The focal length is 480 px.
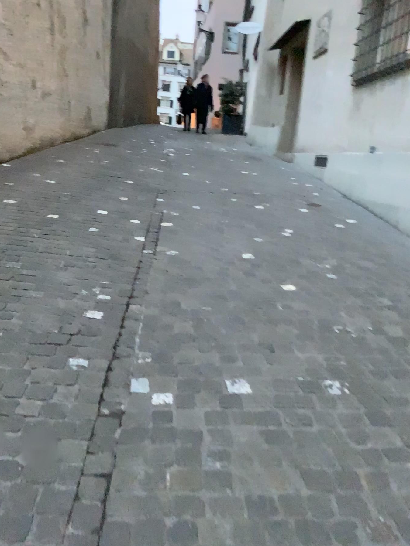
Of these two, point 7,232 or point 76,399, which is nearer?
point 76,399

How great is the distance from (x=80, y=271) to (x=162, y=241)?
3.12 ft

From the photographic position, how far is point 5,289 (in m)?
2.85

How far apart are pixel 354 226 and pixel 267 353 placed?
292 cm

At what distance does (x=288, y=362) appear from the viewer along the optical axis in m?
2.36

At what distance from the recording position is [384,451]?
1.81 metres

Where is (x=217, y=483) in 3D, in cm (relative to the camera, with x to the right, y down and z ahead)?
(4, 70, 161)

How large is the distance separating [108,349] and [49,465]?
0.81m

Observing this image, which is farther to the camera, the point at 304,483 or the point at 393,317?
the point at 393,317

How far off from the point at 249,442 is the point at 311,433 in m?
0.26

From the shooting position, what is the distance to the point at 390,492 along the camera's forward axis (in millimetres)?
1624

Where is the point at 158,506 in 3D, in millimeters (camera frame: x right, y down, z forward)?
(-145, 725, 1509)

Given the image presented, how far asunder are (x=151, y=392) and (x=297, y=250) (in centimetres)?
231

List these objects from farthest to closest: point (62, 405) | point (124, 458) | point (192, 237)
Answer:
point (192, 237) > point (62, 405) > point (124, 458)

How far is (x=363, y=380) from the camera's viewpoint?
225 centimetres

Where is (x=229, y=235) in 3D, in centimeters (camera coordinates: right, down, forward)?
(22, -34, 434)

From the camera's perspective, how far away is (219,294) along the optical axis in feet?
10.2

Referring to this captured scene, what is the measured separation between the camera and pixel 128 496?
1538 millimetres

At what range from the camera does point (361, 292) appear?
3.28 m

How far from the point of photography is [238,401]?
204 centimetres

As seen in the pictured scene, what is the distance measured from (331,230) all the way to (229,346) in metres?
2.61

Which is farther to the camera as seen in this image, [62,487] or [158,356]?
[158,356]

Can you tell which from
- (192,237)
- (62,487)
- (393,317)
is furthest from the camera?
(192,237)
